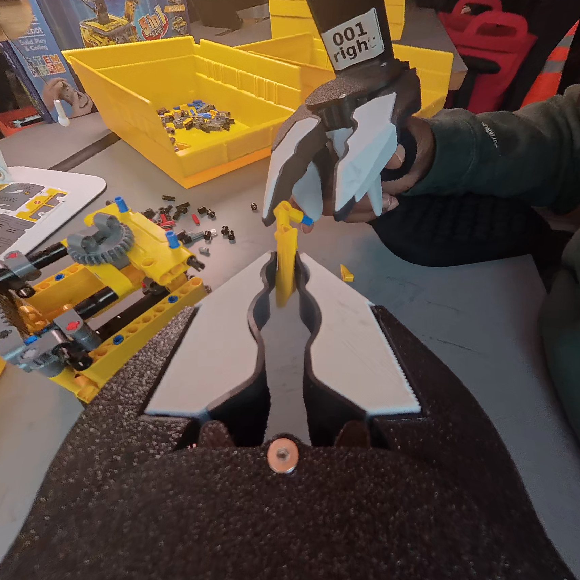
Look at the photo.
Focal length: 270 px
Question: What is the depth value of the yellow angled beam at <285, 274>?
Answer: 0.131 meters

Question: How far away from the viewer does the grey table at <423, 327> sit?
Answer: 0.227 meters

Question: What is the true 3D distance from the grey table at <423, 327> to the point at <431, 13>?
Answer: 1.480 meters

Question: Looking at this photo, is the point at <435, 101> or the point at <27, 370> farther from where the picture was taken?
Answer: the point at <435, 101>

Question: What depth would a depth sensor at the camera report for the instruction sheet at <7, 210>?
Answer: 0.298 meters

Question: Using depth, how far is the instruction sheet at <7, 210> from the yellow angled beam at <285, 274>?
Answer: 0.356 meters

